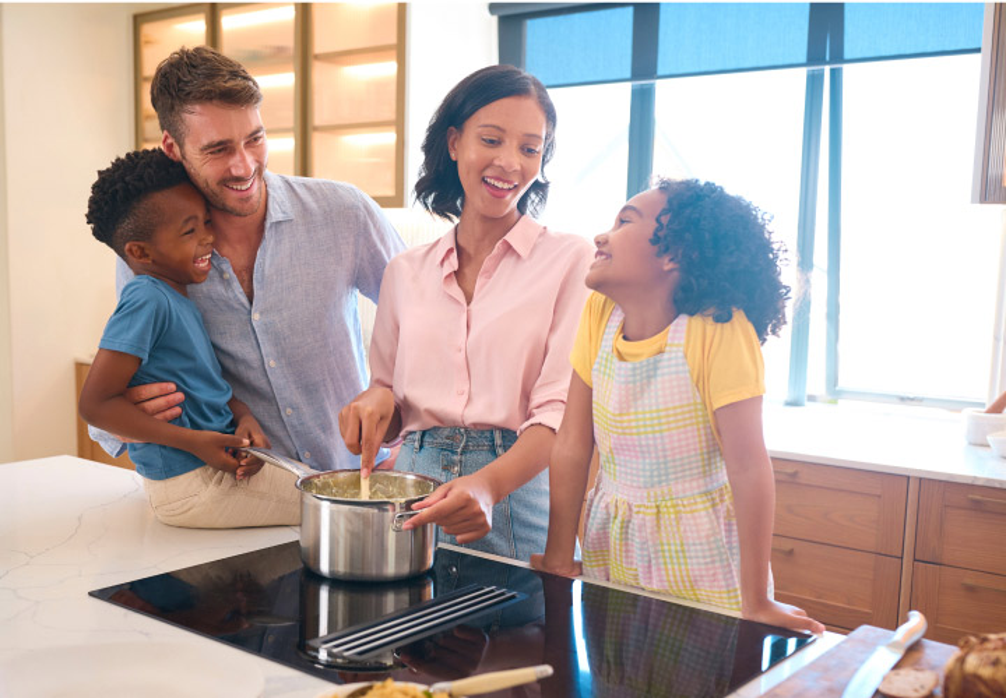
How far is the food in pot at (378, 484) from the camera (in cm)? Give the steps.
Edges: (298, 486), (438, 486)
Physical size ≈ 19.9 cm
Size in pixels = 438 - 298 = 140 px
Focal length ≈ 900 px
Depth = focal length * physical size / size in pixels = 900 * 19.9 / 140 = 127.9 cm
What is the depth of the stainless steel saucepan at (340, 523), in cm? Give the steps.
Edges: (242, 452), (438, 484)
Physical size ≈ 24.6 cm
Size in pixels = sqrt((438 - 242)^2 + (484 - 452)^2) = 199 px
Depth = focal length * physical size / size in pixels = 900 * 24.6 / 199 = 111.3 cm
